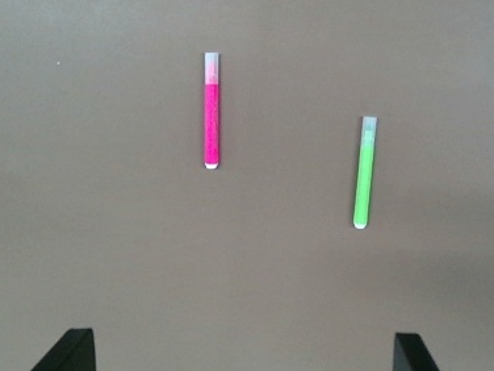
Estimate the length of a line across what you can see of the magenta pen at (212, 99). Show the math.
Physical size ≈ 13.3 cm
Opposite edges: (212, 53), (212, 169)
Size in pixels = 169 - 53 = 116 px
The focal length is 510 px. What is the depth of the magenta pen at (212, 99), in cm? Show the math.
Distance = focal length · physical size / size in pixels = 510 · 13.3 / 116 = 58.5 cm
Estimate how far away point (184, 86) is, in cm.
58.6
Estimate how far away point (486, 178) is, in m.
0.60
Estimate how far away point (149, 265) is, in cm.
62.4
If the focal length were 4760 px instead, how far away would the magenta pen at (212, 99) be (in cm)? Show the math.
Distance = focal length · physical size / size in pixels = 4760 · 13.3 / 116 = 545.8 cm
